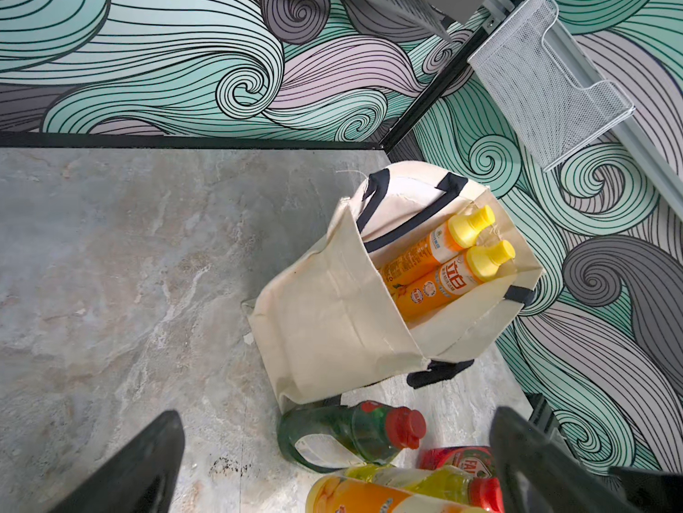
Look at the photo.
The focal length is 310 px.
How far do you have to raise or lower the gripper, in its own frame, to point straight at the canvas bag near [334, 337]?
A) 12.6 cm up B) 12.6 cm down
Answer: B
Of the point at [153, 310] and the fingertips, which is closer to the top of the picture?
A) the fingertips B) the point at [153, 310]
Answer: B
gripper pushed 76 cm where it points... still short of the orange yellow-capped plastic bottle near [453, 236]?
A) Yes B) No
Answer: B
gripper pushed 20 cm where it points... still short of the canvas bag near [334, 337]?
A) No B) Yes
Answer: A
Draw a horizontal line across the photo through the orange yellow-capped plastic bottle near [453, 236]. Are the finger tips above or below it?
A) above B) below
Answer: B
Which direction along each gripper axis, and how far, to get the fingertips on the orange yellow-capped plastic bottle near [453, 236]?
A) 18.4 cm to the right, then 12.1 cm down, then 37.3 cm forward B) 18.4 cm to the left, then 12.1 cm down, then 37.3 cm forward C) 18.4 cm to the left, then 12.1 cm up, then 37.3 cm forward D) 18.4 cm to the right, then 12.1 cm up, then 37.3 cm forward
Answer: A
